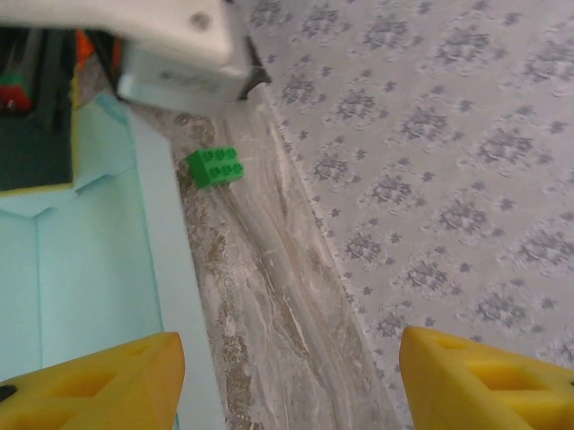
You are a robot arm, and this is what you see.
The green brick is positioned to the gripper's left.
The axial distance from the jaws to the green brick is 23.9 cm.
